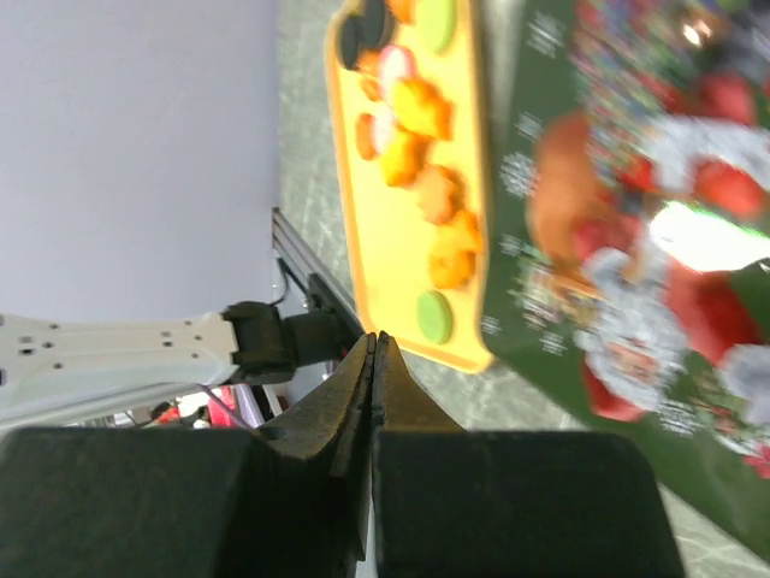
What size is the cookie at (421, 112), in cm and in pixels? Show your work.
Actual size ≈ 4.0 cm
Edges: (421, 78), (421, 135)
Size in the image = 135 - 78 = 57 px
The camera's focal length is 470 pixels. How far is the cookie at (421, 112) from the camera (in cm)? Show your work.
Depth = focal length · actual size / size in the image = 470 · 4.0 / 57 = 33.0 cm
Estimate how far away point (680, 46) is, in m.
0.13
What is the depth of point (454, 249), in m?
0.33
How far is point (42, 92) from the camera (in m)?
0.56
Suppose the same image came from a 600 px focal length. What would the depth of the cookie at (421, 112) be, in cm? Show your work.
Depth = focal length · actual size / size in the image = 600 · 4.0 / 57 = 42.1 cm
